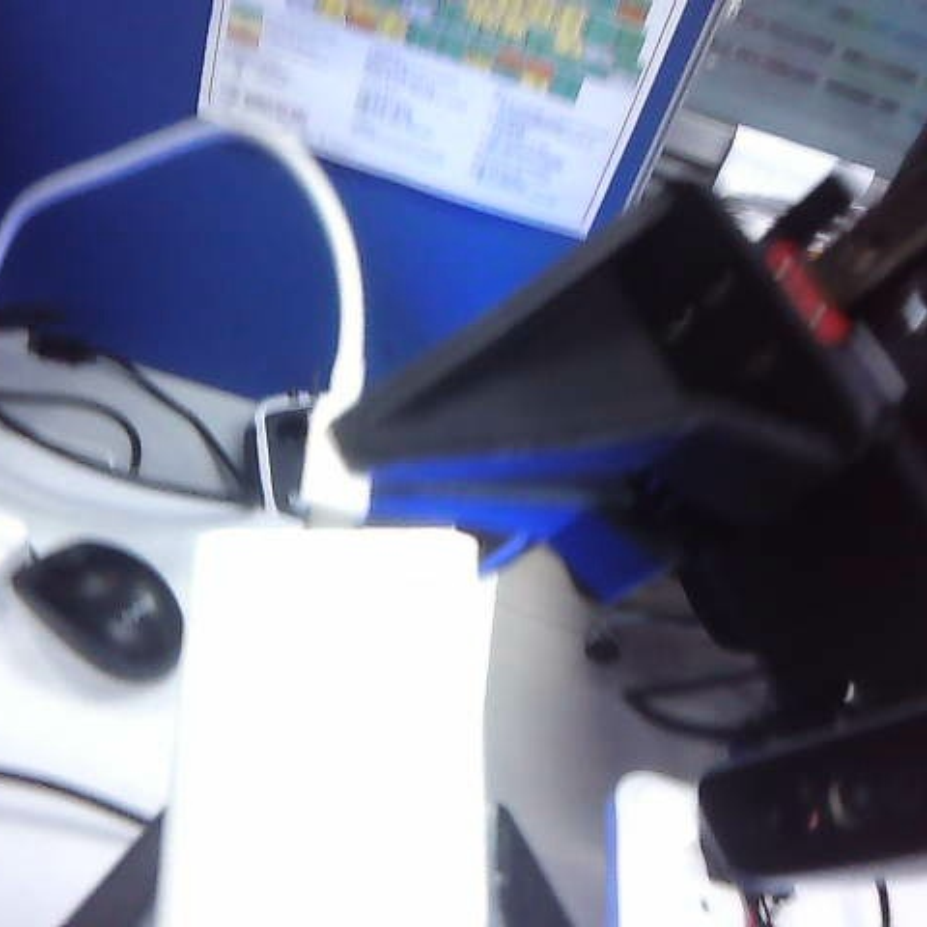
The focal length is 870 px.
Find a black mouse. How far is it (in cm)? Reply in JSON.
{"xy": [103, 599], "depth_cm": 48.4}
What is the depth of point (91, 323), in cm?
78.4
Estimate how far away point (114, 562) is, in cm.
50.4
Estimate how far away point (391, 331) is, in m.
0.736
